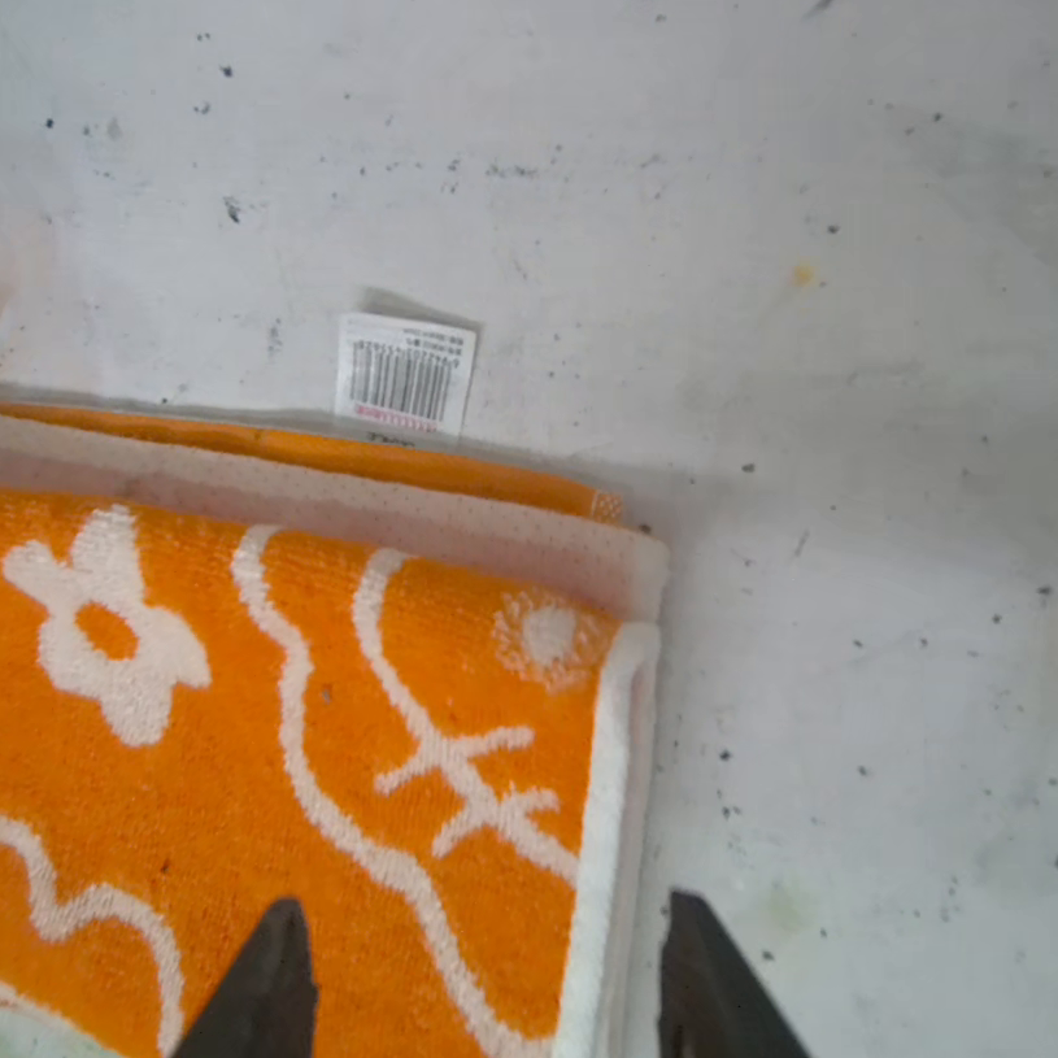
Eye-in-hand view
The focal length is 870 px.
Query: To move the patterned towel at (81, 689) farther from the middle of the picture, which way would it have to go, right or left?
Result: left
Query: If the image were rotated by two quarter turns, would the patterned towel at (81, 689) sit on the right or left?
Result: right
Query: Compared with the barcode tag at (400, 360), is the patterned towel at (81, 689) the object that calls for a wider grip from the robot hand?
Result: yes
